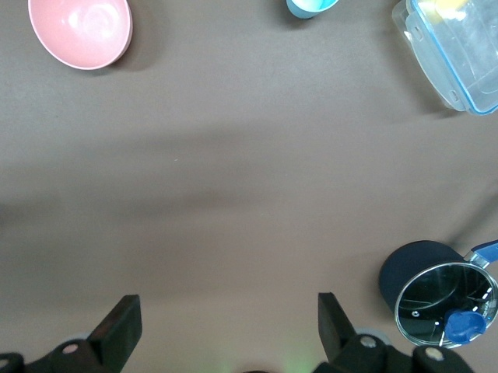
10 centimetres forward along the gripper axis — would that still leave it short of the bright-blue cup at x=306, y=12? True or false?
True

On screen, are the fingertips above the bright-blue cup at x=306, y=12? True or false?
False

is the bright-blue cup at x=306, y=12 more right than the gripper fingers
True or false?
True

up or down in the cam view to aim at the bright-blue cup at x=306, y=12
up

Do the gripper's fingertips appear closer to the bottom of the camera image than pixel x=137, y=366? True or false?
False

